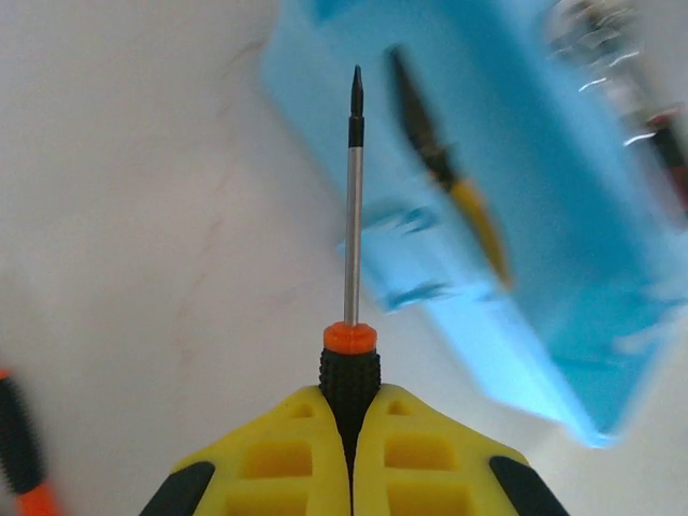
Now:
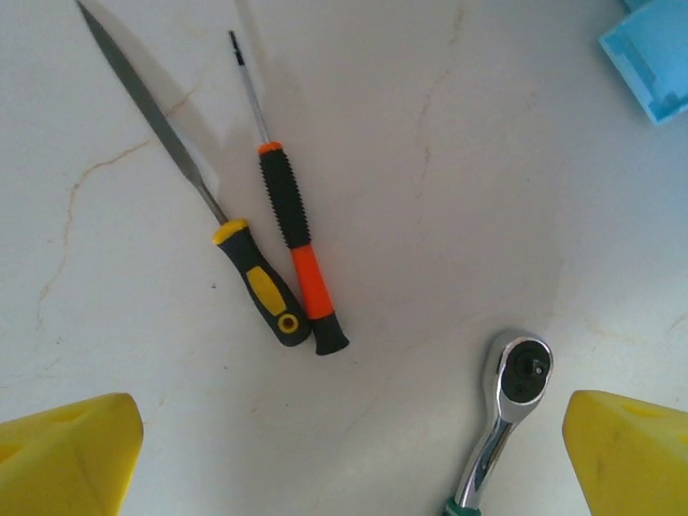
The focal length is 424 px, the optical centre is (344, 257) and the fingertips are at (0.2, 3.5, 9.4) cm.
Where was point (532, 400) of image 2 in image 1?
out of view
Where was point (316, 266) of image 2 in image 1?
[53, 507]
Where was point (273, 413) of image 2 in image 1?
out of view
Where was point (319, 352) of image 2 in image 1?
out of view
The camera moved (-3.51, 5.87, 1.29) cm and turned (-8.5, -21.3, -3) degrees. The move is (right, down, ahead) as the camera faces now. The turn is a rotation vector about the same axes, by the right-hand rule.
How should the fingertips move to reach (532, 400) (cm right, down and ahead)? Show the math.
Match in image 1: out of view, so can't triangulate
Depth by eye ≈ 19.0 cm
Right of the camera = (x - centre x) * depth / focal length = (532 - 344) * 19.0 / 424 = 8.4 cm
Down from the camera = (y - centre y) * depth / focal length = (400 - 257) * 19.0 / 424 = 6.4 cm
Offset = (right, down, depth) - fingertips = (8.4, 6.4, 19.0) - (0.2, 3.5, 9.4) = (8.2, 2.9, 9.6) cm
Between the fingers? no
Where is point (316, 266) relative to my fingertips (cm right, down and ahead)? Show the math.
Match in image 1: (53, 507)
Lens distortion: small
Without the rotation = (53, 507) rotated by (8.5, 21.3, 3) degrees = (247, 390)
Parallax in y = 390 - 266 = 124 px
Pixels from centre = 390 - 257 = 133 px
Depth = (focal length * move down - pixels from centre * move ahead) / parallax = (424 * 5.87 - 133 * 1.29) / 124 = (2488.88 - 171.57) / 124 = 2317.31 / 124 = 18.7 cm
Right of the camera = (x - centre x) * depth / focal length = (316 - 344) * 18.7 / 424 = -1.2 cm
Down from the camera = (y - centre y) * depth / focal length = (266 - 257) * 18.7 / 424 = 0.4 cm
Offset = (right, down, depth) - fingertips = (-1.2, 0.4, 18.7) - (0.2, 3.5, 9.4) = (-1.4, -3.1, 9.3) cm
Between the fingers? no
